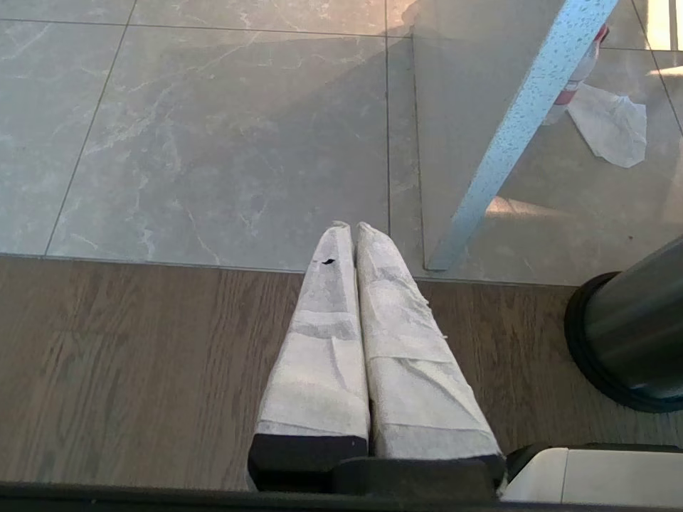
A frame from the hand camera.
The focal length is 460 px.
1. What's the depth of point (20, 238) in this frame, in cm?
around 78.4 centimetres
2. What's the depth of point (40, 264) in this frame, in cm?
around 76.6 centimetres
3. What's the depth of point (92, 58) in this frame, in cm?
around 100.1 centimetres
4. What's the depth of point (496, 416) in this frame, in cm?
around 71.7 centimetres
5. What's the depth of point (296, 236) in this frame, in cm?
around 83.2 centimetres
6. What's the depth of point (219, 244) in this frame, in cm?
around 81.2 centimetres
